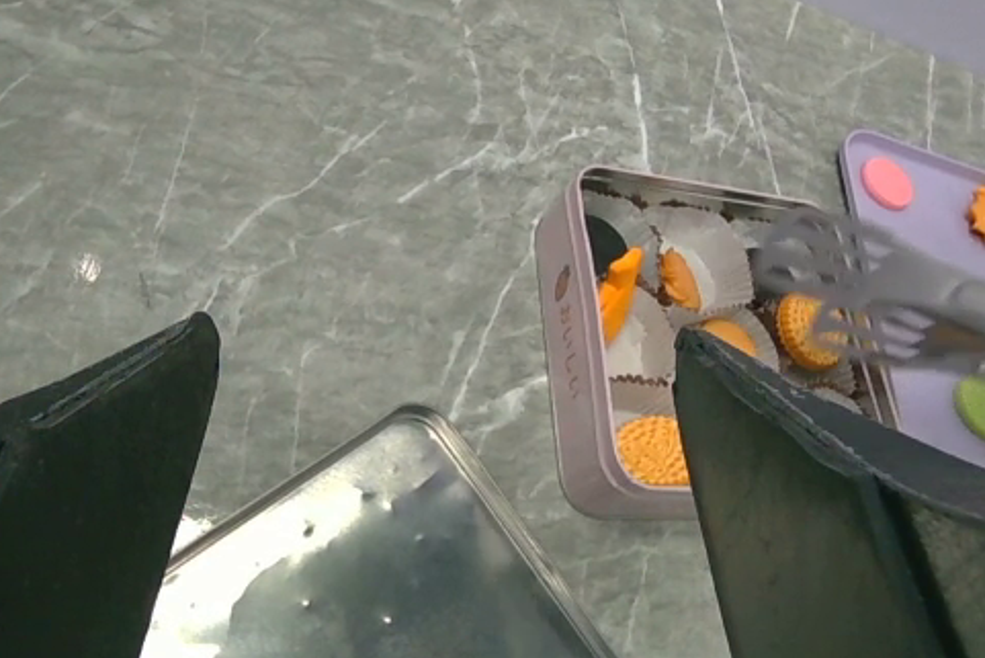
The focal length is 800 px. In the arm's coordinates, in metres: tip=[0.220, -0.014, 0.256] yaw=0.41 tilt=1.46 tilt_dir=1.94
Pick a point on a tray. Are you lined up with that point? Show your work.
Tray: at (379, 599)
Spot straight below the gripper: (262, 573)
Offset right in the picture ≈ 0.053 m
Offset up in the picture ≈ -0.007 m
Picture right, in the arm's axes = (cos(yaw), sin(yaw)) = (cos(0.41), sin(0.41)) = (0.917, 0.399)
Picture up, in the arm's axes = (-sin(yaw), cos(yaw)) = (-0.399, 0.917)
Move = offset right × picture right + offset up × picture up = 0.053 × (0.917, 0.399) + (-0.007) × (-0.399, 0.917) = (0.051, 0.015) m
New position = tip + move = (0.220, -0.014) + (0.051, 0.015) = (0.271, 0.001) m
Distance to move = √(0.051² + 0.015²) = 0.053 m
Lined up (within 0.02 m)? 0.053 ≥ 0.02, so no
